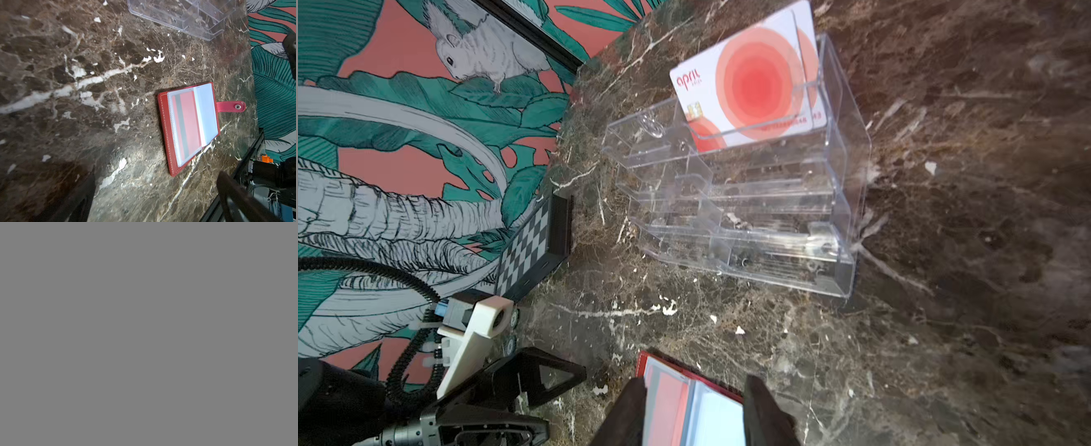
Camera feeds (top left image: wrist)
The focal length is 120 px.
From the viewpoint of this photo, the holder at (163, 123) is 153 mm away.
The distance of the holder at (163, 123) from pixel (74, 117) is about 93 mm.
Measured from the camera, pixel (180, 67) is 191 mm away.
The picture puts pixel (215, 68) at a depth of 269 mm.
